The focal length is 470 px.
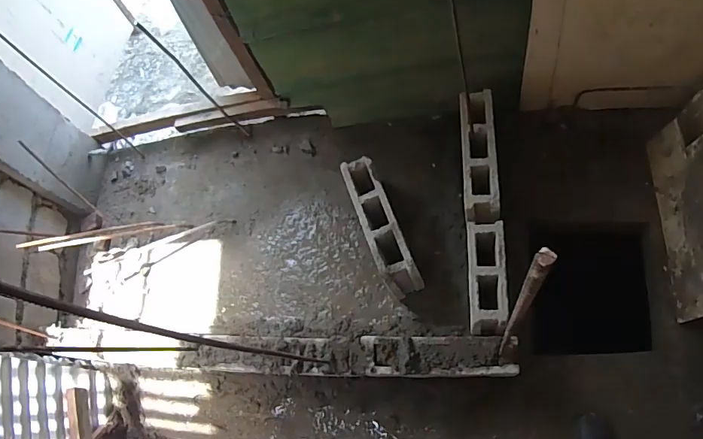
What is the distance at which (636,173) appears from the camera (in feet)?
4.39

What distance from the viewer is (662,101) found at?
1.33 m

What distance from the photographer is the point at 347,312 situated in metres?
1.41

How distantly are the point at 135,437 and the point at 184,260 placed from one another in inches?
27.65

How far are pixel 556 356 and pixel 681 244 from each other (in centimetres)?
53.0

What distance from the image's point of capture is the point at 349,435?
4.193ft

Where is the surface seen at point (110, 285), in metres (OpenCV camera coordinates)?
(-1.002, 0.240, 1.696)

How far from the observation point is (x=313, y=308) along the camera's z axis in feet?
4.78

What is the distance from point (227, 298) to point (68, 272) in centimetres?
82.0

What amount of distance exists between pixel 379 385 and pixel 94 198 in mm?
1477

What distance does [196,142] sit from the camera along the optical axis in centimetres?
184.6

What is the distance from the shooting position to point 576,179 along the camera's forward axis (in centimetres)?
140.6

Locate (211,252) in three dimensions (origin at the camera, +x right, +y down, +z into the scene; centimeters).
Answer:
(-50.4, 10.9, 160.1)

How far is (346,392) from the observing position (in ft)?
4.16

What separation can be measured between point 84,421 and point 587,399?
1.58 meters

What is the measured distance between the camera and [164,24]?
9.405 feet

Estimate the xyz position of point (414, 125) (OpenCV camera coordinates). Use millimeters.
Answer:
(215, -335, 1611)

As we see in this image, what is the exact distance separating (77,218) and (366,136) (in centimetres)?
129.7
